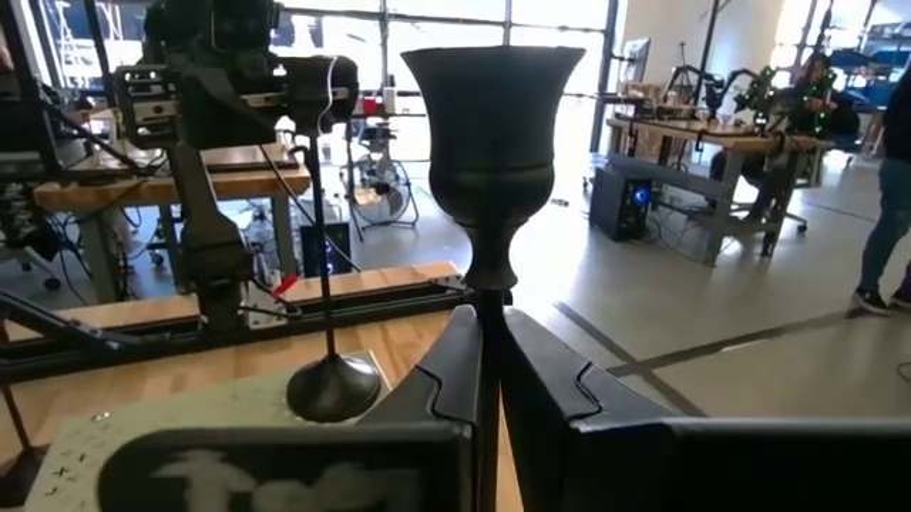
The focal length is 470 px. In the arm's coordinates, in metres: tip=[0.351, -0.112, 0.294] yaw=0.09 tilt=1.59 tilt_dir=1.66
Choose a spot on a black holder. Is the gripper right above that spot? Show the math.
Black holder: at (333, 386)
Going straight down, the gripper lands at: (497, 331)
Gap right in the image ≈ -0.096 m
Gap up in the image ≈ 0.177 m, ignoring height (the point only appears below the landing spot because of the viewpoint)
Image right, in the arm's axes = (cos(yaw), sin(yaw)) = (cos(0.09), sin(0.09)) = (0.996, 0.090)
Image up, in the arm's axes = (-sin(yaw), cos(yaw)) = (-0.090, 0.996)
Move = gap right × image right + gap up × image up = -0.096 × (0.996, 0.090) + 0.177 × (-0.090, 0.996) = (-0.112, 0.168) m
Goal = tip + move = (0.351, -0.112) + (-0.112, 0.168) = (0.239, 0.056) m
Distance to move = √((-0.112)² + 0.168²) = 0.202 m
Lined up (within 0.02 m)? 0.202 ≥ 0.02, so no
